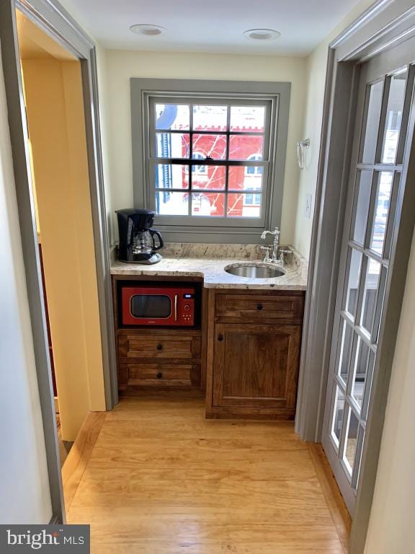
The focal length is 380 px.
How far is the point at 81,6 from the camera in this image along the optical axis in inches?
68.1

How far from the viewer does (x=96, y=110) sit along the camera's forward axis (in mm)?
2096

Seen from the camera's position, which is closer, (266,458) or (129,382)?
(266,458)

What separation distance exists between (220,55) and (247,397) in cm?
215

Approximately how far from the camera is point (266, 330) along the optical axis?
2.26 meters

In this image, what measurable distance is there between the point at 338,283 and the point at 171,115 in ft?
5.26

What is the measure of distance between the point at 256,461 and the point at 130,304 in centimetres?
118

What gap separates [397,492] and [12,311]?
1395 millimetres

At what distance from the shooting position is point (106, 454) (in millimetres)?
2137

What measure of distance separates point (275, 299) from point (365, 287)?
0.61 metres

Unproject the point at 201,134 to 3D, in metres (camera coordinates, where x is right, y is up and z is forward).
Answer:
(-0.04, 0.99, 2.66)

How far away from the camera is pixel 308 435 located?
2.27m

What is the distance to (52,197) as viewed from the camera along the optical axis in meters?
2.17

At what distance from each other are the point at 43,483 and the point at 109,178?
182 cm

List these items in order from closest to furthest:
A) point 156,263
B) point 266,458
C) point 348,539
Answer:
1. point 348,539
2. point 266,458
3. point 156,263

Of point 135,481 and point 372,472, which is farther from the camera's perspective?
point 135,481

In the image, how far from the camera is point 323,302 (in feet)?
6.72

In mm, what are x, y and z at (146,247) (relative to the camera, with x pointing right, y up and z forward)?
(-416, 204, 2629)

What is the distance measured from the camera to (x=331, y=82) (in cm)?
183

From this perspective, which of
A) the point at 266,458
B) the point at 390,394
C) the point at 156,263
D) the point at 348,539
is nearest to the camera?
the point at 390,394

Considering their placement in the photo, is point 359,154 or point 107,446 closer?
point 359,154

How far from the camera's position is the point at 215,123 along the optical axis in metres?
2.65

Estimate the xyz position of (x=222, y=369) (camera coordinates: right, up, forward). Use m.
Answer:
(0.09, -0.56, 2.33)
